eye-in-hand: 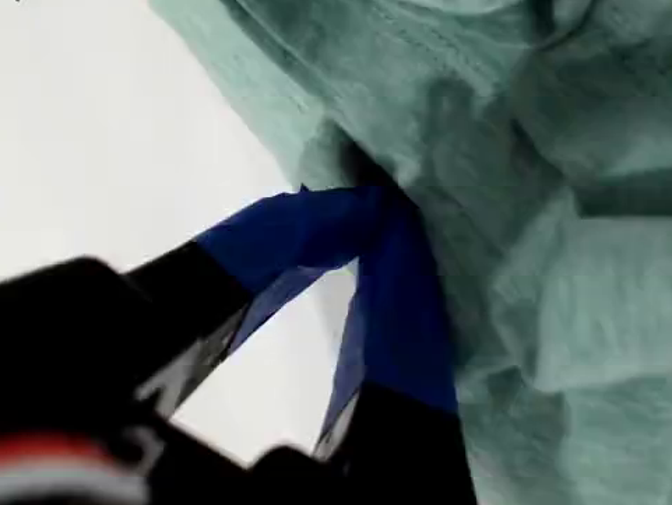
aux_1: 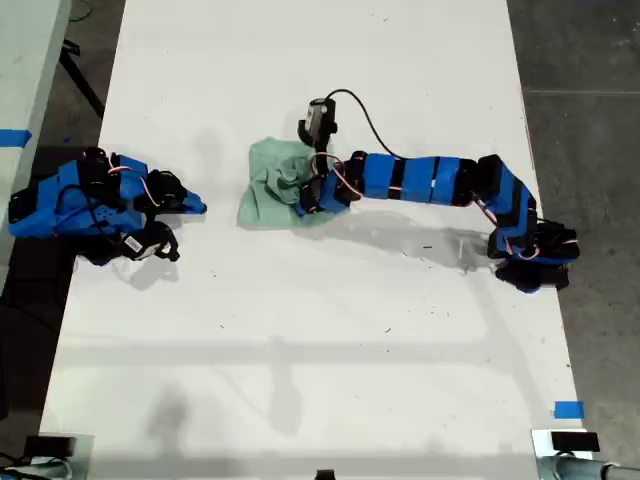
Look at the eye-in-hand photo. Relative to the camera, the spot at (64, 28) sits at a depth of 23 centimetres.
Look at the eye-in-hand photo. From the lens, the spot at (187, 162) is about 21 centimetres away.
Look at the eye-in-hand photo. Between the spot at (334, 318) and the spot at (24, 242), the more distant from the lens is the spot at (24, 242).
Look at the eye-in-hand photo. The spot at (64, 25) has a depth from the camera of 23 centimetres.
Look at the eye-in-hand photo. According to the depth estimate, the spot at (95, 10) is 22 centimetres from the camera.
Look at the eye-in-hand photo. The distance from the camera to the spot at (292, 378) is 21 centimetres.
